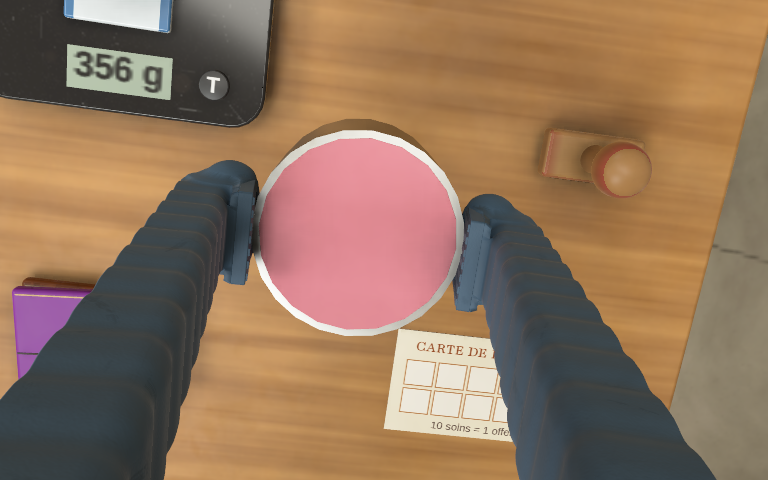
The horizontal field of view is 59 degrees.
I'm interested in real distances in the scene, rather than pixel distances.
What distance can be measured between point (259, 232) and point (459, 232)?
3.24 inches

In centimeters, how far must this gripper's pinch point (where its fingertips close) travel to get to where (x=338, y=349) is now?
18.5

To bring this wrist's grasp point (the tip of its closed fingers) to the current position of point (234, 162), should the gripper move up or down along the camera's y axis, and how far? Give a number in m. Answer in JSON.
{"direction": "up", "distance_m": 0.030}

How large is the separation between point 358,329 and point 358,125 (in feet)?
0.287

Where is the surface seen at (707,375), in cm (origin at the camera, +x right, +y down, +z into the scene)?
(70.6, 29.6, 149.7)

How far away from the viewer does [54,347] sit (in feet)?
0.389

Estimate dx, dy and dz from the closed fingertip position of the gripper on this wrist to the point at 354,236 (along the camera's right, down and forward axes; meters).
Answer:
(0.000, 0.001, -0.020)

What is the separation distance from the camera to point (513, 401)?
6.73 inches

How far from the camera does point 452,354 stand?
472 millimetres

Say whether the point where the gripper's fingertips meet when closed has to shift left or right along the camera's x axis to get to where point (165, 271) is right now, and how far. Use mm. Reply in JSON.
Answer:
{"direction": "left", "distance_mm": 42}

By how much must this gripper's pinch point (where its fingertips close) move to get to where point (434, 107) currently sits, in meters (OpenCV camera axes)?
(0.043, -0.080, 0.128)

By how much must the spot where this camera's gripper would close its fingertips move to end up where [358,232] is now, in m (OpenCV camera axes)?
(0.001, 0.000, -0.021)

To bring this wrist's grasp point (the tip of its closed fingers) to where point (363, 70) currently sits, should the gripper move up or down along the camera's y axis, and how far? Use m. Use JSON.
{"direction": "up", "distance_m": 0.102}

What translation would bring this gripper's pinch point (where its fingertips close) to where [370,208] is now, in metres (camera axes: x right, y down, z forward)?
(0.006, -0.010, -0.023)

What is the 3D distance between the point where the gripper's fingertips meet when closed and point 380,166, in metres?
0.039

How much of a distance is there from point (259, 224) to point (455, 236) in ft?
0.265

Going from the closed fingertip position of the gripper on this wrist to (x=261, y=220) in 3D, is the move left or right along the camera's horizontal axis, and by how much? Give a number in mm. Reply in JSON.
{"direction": "left", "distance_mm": 38}

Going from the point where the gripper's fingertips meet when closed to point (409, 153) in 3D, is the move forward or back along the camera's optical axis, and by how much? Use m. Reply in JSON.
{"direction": "back", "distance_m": 0.028}

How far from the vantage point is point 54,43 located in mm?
395

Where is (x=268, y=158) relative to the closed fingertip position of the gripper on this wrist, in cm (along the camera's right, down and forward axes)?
(-6.2, -4.9, 13.2)
